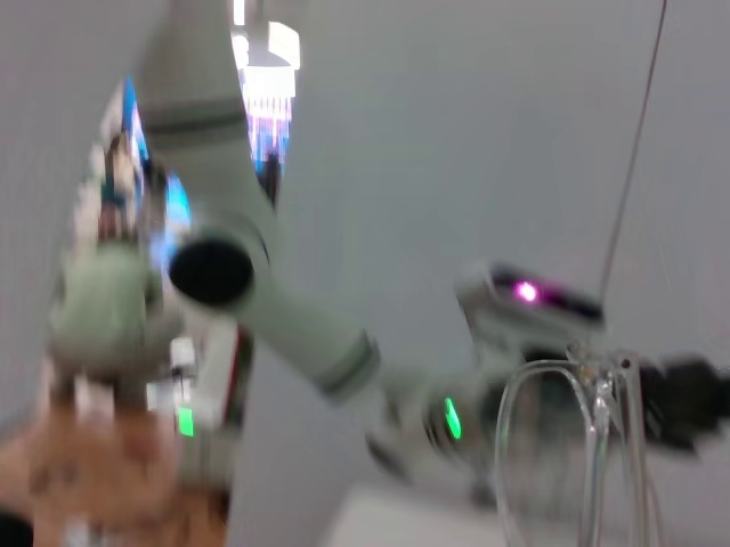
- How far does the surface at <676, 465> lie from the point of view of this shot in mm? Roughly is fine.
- 734 millimetres
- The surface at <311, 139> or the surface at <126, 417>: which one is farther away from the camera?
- the surface at <126, 417>
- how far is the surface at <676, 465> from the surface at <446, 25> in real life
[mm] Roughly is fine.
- 537 millimetres
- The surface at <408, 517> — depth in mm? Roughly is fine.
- 747 millimetres
